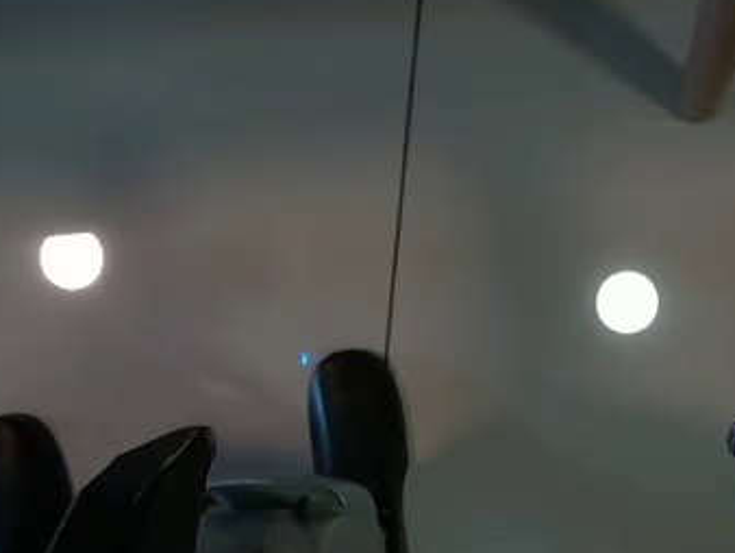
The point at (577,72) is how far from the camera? 0.648 metres.
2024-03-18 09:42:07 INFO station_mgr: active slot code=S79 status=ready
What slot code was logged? S79
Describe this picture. Two bright round lights glow on a dull grey surface, with a thin dark line running down to dark gripper-like parts at the bottom.
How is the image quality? The image is dim and rather soft, with the bright spots overexposed.
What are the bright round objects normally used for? Lighting a room
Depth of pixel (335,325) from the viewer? 0.668 metres.
